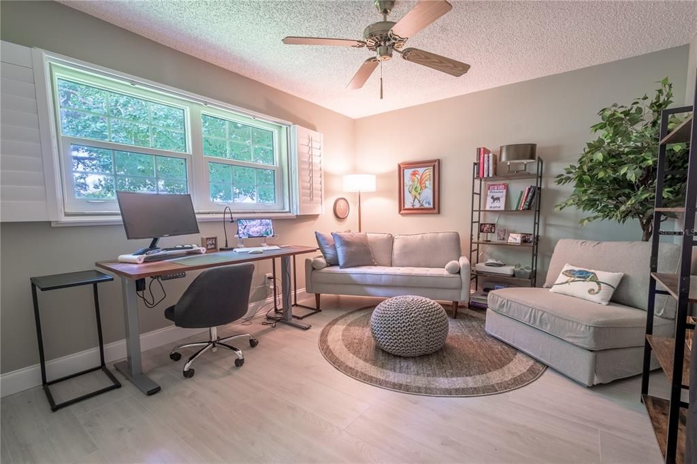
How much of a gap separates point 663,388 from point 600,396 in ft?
1.38

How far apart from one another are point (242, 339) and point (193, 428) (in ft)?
3.53

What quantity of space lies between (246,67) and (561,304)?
3.25 metres

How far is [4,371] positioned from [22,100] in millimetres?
1632

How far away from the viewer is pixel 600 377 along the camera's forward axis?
5.93ft

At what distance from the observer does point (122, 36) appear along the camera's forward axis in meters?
2.26

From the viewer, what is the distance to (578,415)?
1596 mm

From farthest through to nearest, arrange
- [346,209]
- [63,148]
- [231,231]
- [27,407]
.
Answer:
1. [346,209]
2. [231,231]
3. [63,148]
4. [27,407]

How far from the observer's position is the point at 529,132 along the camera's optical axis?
3.31m

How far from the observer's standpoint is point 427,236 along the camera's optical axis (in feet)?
11.7

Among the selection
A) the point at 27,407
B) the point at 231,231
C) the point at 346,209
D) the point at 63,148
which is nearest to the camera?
the point at 27,407

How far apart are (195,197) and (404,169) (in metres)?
2.62

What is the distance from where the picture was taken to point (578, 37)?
239cm

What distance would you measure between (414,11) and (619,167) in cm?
186

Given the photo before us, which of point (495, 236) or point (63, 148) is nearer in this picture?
point (63, 148)

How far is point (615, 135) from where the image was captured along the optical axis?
86.1 inches

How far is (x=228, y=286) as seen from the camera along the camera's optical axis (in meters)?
2.03

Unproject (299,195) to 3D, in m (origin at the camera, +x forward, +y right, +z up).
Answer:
(3.60, -0.58, 0.43)

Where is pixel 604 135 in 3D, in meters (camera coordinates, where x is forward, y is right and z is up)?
(2.28, 1.92, 0.73)

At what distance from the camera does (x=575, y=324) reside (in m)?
1.85

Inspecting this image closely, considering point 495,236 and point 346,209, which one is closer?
point 495,236

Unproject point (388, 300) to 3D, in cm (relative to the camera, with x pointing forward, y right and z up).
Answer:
(238, 32, -53)

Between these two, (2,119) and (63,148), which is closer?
(2,119)
